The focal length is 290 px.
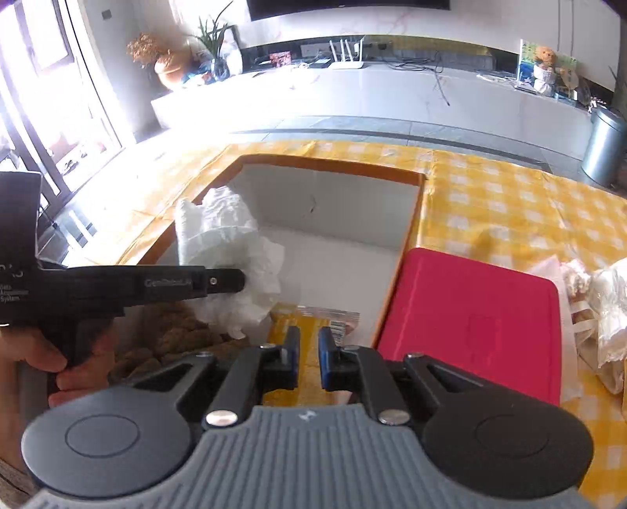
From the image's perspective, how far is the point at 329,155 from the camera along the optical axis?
1.724ft

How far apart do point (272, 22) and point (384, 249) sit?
1.949 m

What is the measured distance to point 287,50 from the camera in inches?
63.30

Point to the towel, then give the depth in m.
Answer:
(223, 247), 0.222 m

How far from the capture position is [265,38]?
1.553 m

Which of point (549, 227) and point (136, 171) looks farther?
point (136, 171)

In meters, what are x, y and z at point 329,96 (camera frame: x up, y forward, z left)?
(0.995, 1.540, -0.118)

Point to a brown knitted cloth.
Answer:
(173, 341)

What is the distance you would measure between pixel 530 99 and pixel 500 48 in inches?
14.74

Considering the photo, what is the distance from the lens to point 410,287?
0.596ft

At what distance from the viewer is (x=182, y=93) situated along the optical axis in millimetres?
1788

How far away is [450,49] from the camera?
124.1 cm

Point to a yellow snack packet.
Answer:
(310, 325)

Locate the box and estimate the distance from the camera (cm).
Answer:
[333, 165], 29.7 cm

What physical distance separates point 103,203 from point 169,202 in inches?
60.37

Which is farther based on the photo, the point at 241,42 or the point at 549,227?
the point at 241,42

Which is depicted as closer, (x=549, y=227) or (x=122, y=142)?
(x=549, y=227)

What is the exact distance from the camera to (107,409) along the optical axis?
0.166 ft

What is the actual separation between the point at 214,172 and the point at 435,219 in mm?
429

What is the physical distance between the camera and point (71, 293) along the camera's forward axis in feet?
0.403

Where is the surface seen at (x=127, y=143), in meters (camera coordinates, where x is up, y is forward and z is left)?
(1.078, 2.086, 1.621)

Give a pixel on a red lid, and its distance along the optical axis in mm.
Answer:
[470,325], 157 mm
